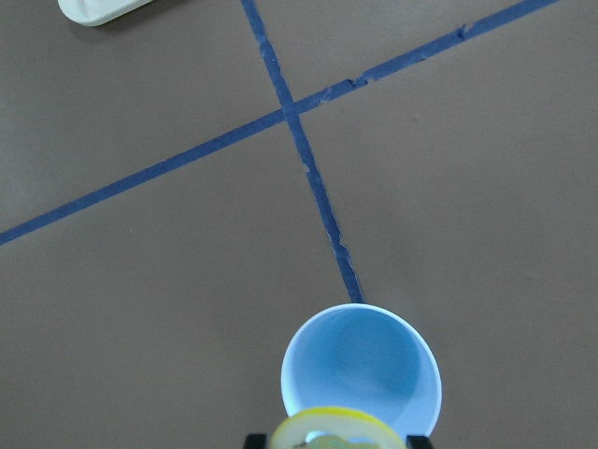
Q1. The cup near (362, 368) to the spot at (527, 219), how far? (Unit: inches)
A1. Looks like 5.6 inches.

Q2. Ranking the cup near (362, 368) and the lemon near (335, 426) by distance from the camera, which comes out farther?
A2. The cup is more distant.

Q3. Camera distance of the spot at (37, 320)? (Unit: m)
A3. Looks like 0.348 meters.

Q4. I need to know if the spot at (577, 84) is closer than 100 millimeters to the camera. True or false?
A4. false

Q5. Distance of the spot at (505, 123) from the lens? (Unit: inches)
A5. Maybe 11.1 inches.

